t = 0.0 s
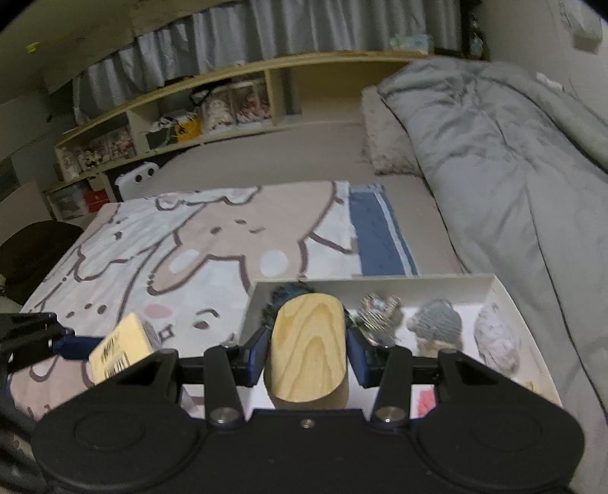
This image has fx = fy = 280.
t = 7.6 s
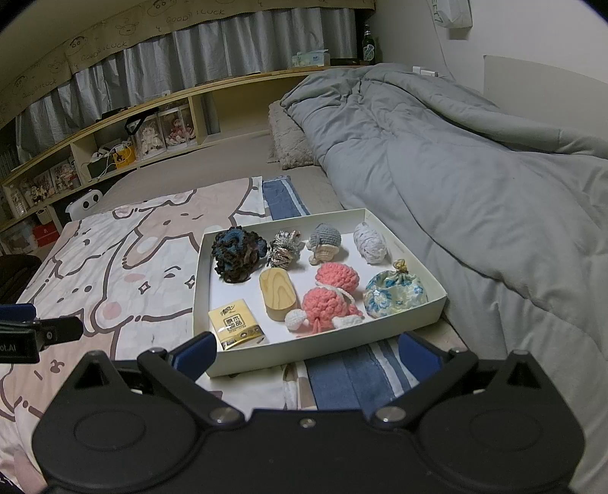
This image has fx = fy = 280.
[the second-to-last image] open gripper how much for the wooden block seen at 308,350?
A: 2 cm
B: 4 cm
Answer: B
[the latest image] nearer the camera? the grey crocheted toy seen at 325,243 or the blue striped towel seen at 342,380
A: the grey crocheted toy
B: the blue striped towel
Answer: B
